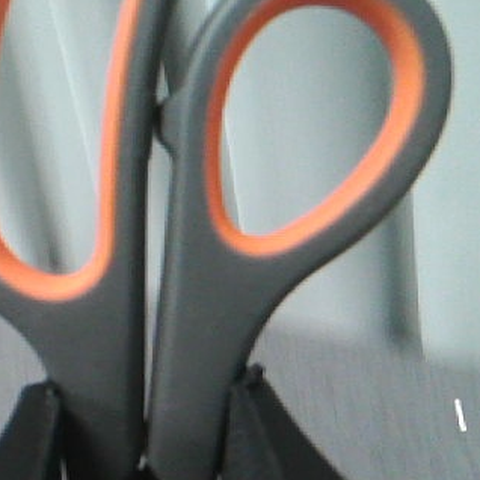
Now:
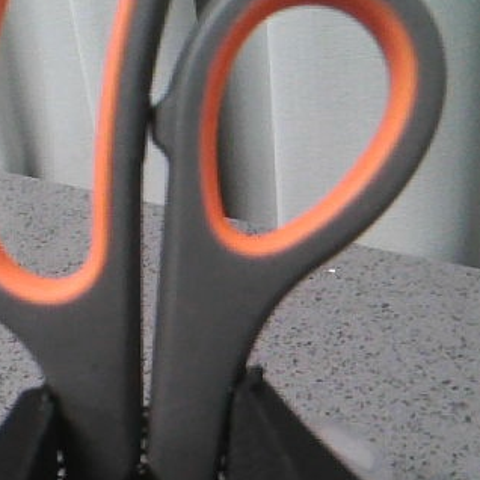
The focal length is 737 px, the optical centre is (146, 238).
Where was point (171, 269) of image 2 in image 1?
moved
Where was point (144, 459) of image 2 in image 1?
moved
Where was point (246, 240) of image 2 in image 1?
moved
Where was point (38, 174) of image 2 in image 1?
[62, 266]
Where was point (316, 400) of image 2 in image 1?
hidden
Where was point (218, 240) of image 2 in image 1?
moved
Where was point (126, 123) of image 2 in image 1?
moved
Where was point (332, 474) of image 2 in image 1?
on the gripper
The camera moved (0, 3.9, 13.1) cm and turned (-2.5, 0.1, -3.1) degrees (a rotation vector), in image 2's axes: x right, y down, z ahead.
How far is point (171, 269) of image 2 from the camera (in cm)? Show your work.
Same point in image 1: it moved, so can't triangulate
Depth by eye ~ 9.9 cm
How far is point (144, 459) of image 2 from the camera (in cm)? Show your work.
Same point in image 1: it moved, so can't triangulate
Depth by eye ~ 10.7 cm
